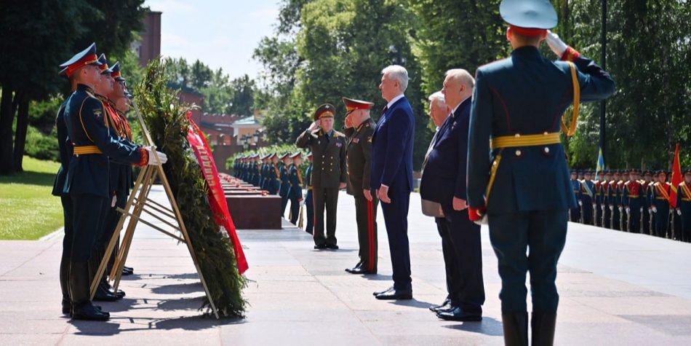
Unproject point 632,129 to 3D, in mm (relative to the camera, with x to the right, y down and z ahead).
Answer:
(9510, -1446, 33688)

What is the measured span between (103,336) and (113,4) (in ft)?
120

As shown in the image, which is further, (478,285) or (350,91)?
(350,91)

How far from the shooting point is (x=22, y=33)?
3747 centimetres

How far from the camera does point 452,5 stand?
148 feet

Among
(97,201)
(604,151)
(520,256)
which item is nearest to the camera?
(520,256)

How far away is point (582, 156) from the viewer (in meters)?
36.2

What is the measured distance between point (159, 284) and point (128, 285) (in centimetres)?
34

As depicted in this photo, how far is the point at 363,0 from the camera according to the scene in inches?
2515

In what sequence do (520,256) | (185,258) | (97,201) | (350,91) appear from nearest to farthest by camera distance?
1. (520,256)
2. (97,201)
3. (185,258)
4. (350,91)

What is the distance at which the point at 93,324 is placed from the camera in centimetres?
740

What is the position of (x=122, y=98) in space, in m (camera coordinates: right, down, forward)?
(-2.03, -0.68, 9.26)

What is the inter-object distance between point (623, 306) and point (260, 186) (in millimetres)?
23797

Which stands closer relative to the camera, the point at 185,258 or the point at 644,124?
the point at 185,258

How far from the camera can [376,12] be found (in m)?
64.1

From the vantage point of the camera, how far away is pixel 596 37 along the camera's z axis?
112ft

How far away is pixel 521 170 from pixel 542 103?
37 centimetres

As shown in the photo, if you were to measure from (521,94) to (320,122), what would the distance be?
10115 millimetres

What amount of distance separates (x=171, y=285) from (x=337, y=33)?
5537cm

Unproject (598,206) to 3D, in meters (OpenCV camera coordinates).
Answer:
(6.53, 0.86, 26.25)

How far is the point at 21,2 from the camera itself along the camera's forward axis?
3766 centimetres

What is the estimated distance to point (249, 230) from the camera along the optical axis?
59.4ft
